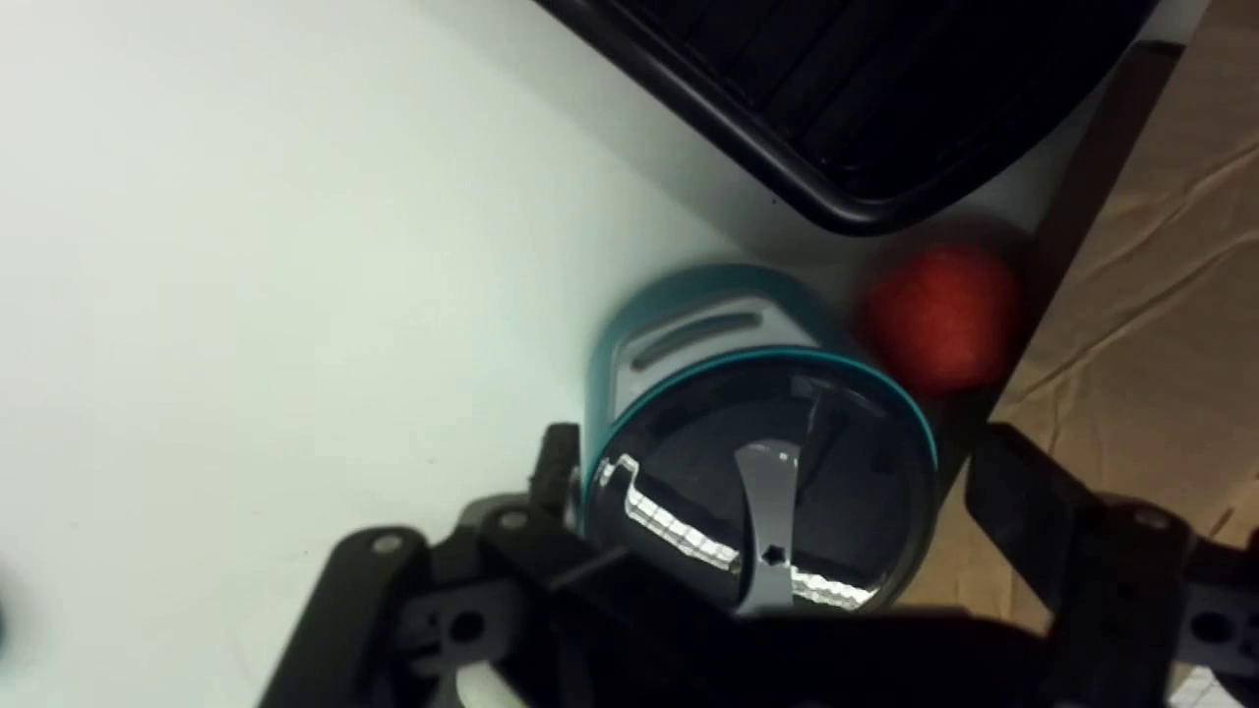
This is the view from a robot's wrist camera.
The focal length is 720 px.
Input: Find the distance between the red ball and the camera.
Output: 24.8 cm
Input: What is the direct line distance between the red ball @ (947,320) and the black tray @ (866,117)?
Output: 7.6 cm
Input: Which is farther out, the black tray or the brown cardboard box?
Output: the black tray
